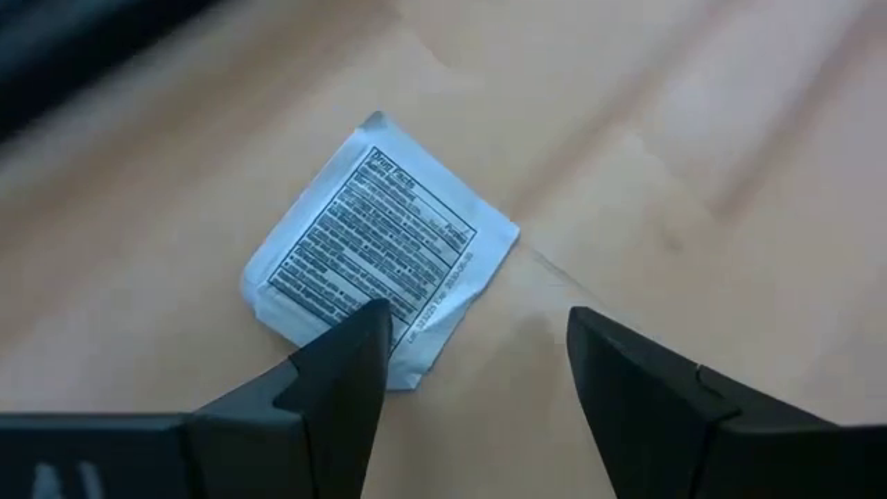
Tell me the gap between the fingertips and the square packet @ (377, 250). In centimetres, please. approximately 3 centimetres
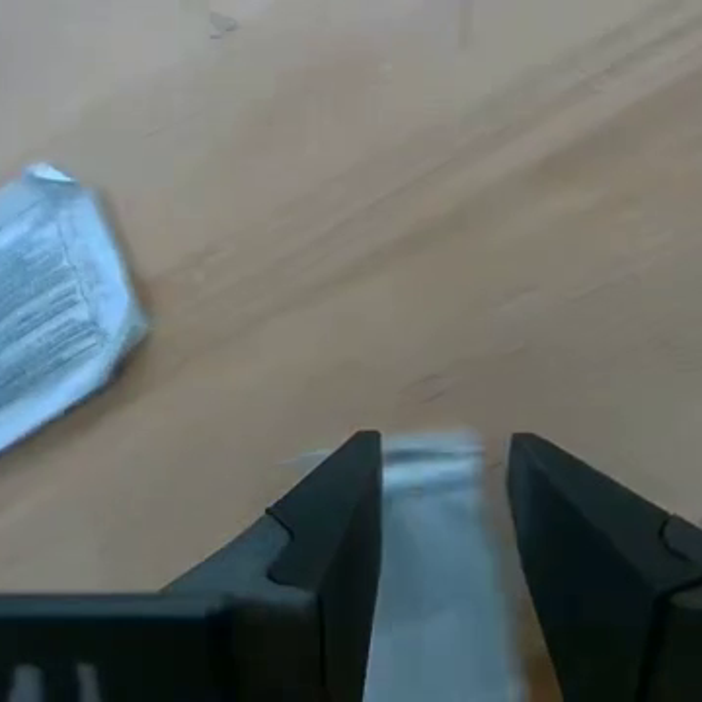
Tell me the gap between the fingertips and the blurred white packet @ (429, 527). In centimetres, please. approximately 1 centimetre
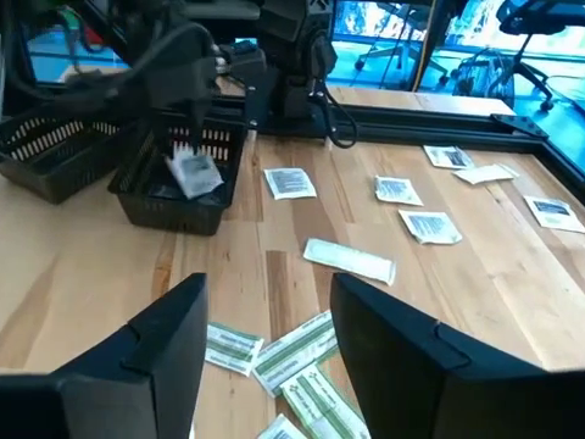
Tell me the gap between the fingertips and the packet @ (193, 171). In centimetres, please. approximately 34 centimetres
